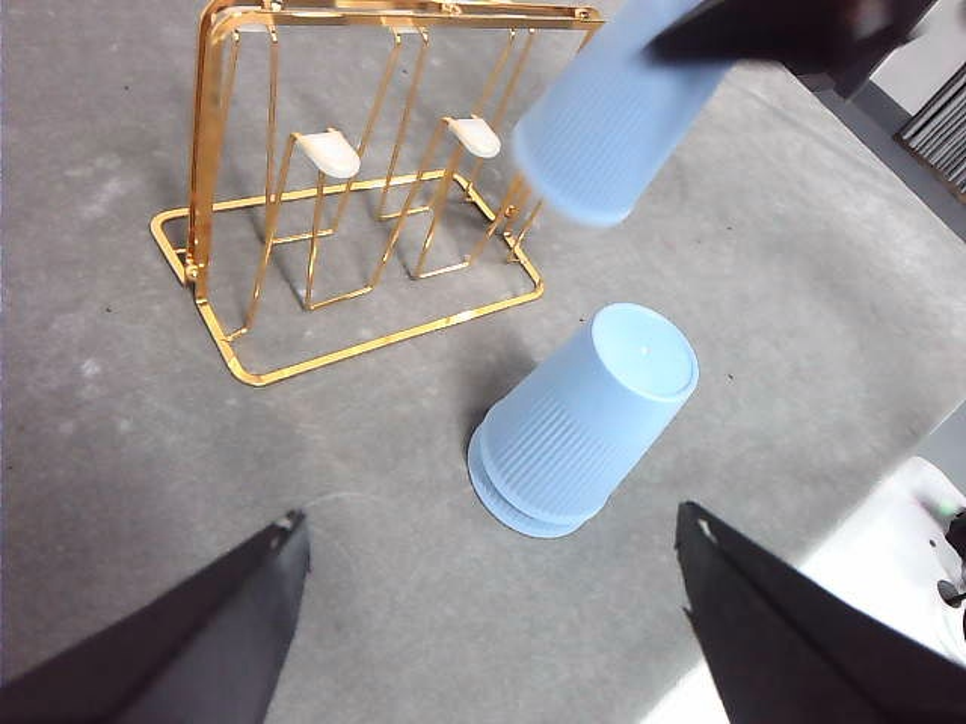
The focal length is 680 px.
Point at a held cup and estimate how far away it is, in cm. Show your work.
Pixel: (610, 128)
Endpoints: (572, 61), (677, 143)
Apparent size = √((677 - 572)² + (143 - 61)²) = 133 px
Physical size ≈ 5.6 cm
Depth = focal length × physical size / apparent size = 680 × 5.6 / 133 = 28.6 cm
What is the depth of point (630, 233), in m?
0.59
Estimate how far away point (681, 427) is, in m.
0.48
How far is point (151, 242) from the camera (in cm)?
39.8
